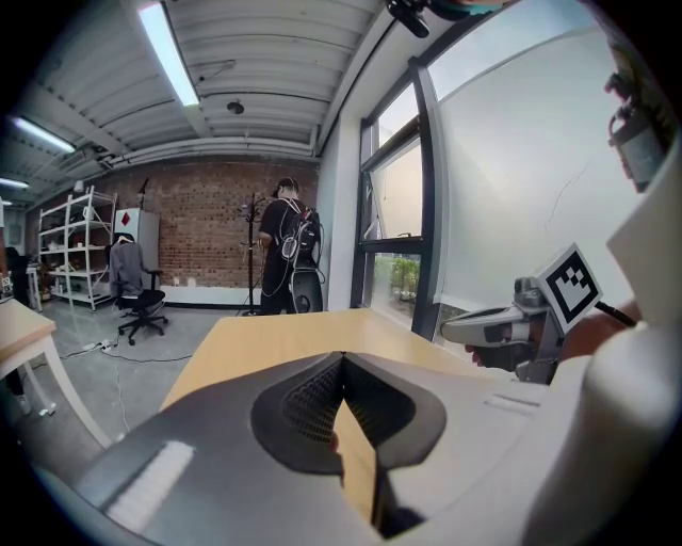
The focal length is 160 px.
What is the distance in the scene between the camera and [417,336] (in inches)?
17.99

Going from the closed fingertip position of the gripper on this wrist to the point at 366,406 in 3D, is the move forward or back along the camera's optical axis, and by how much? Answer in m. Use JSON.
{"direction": "back", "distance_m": 0.030}

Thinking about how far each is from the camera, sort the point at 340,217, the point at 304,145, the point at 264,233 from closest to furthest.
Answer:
the point at 264,233 → the point at 340,217 → the point at 304,145

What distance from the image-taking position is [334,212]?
1540 mm

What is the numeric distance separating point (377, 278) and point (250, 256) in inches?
67.81

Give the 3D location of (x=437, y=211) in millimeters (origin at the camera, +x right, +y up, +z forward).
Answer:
(494, 313, 721)

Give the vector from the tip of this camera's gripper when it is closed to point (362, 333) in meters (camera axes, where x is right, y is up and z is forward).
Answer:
(0.062, -0.138, 0.378)

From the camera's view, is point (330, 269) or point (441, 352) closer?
point (441, 352)

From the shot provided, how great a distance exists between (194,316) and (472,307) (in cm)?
319.0

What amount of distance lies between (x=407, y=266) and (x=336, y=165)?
125.8 cm

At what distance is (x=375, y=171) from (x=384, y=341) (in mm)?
1626

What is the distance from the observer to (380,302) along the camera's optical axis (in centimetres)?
161.4

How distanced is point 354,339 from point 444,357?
0.25 metres

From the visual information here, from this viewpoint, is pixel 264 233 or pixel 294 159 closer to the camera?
pixel 264 233

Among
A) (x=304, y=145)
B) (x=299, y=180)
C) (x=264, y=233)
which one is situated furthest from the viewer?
(x=299, y=180)

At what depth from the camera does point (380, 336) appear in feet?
1.54

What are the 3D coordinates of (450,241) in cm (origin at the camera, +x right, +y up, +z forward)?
(58.6, 16.8, 75.7)

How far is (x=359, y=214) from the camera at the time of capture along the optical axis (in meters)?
1.59

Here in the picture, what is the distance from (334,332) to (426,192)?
0.83 metres

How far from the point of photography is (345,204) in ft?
5.10

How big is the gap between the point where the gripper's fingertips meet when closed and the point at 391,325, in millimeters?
487

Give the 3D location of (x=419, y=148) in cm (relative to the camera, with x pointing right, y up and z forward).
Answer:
(57.0, 90.3, 92.9)

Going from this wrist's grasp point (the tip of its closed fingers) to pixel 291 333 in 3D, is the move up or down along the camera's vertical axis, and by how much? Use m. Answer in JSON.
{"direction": "down", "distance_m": 0.131}

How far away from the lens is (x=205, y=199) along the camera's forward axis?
1.96 m

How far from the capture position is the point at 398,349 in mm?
396

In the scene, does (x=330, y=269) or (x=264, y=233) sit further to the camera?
(x=330, y=269)

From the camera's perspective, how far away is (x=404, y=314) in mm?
1272
